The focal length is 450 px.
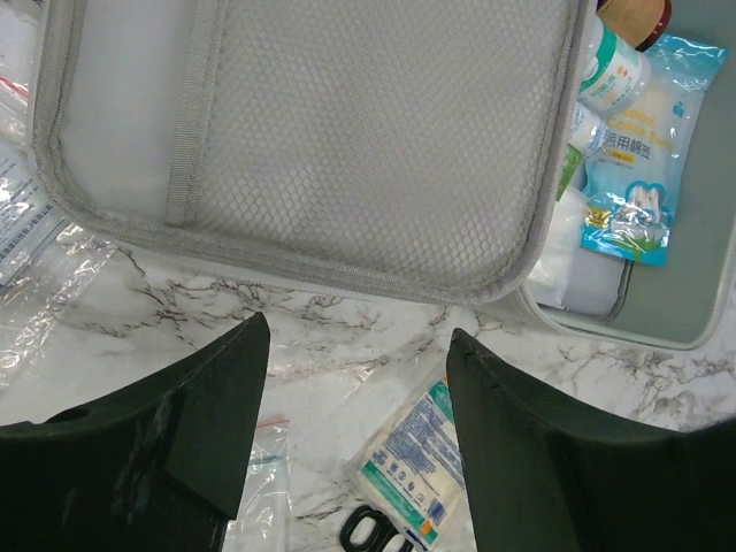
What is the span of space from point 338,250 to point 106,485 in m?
0.14

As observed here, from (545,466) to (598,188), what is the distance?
329 mm

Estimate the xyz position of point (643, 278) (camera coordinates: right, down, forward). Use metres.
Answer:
(0.229, -0.002, 0.375)

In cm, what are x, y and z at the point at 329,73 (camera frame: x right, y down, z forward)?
(-1.8, -8.8, 18.9)

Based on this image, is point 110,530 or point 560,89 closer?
point 110,530

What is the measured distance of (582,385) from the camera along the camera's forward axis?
15.57 inches

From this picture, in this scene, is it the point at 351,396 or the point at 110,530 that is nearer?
the point at 110,530

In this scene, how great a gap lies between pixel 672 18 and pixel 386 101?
0.28 metres

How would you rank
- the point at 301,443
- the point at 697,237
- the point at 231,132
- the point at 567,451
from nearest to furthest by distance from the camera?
the point at 567,451, the point at 231,132, the point at 301,443, the point at 697,237

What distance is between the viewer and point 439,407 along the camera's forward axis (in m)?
0.32

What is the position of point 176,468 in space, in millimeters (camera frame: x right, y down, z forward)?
(-36, 35, 83)

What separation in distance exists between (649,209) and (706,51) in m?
0.13

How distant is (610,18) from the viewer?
0.29m

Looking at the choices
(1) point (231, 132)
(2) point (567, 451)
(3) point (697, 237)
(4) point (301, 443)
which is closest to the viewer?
(2) point (567, 451)

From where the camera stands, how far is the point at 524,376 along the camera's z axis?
98mm

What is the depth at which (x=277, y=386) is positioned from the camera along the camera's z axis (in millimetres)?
258

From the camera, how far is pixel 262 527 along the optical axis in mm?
260

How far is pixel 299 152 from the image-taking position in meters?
0.19

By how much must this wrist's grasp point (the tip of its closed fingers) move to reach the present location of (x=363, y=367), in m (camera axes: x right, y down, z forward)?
(0.002, 0.035, 0.135)

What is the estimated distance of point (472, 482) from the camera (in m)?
0.11

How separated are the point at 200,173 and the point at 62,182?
0.195ft

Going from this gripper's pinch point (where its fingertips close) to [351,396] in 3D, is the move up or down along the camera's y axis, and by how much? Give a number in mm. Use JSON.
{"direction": "down", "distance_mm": 53}

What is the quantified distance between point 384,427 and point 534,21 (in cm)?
24.3

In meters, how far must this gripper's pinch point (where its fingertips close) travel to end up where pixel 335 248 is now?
0.06

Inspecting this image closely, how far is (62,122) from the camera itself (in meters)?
0.19

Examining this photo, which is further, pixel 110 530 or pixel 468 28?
pixel 468 28

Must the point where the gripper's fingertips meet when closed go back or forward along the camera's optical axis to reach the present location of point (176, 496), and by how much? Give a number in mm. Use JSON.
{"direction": "back", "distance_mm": 66}
